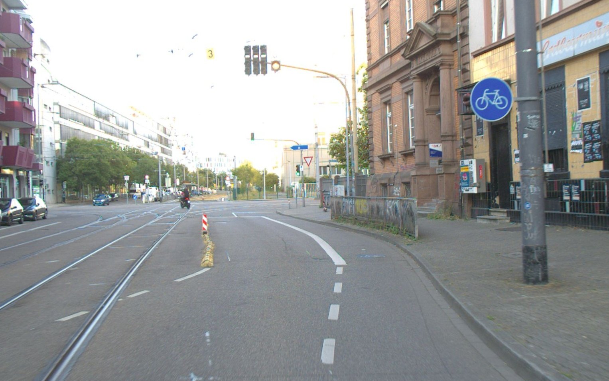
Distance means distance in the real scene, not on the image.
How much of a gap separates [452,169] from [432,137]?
3000 mm

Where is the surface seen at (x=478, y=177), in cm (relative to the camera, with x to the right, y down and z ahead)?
(543, -38, 2018)

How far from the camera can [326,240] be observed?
19622mm

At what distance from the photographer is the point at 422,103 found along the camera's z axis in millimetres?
25078

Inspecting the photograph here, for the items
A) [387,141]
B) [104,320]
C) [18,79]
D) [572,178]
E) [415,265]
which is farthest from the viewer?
[18,79]

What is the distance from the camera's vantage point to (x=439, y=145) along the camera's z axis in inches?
983

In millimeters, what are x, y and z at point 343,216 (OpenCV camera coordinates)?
(1655, 1064, 27242)

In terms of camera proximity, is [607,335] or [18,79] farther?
[18,79]

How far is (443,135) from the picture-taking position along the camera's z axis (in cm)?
2251

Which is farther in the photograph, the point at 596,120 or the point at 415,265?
the point at 596,120

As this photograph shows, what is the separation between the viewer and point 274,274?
11902 millimetres

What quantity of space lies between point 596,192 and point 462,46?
8214 mm

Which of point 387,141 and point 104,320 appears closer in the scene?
point 104,320

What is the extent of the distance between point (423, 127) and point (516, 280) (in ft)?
52.1

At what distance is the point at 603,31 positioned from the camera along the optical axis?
1446 cm

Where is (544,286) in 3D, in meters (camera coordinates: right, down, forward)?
(3.36, 1.28, 9.07)

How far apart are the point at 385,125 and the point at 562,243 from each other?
17771 mm

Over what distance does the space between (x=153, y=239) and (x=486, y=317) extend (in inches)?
637

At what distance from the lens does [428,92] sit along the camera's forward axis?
81.5 ft

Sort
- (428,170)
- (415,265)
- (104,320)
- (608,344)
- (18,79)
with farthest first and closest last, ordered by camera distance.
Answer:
(18,79), (428,170), (415,265), (104,320), (608,344)

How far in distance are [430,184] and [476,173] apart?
4.80 metres

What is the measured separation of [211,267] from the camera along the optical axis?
13.0m

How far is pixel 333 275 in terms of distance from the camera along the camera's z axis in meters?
11.8
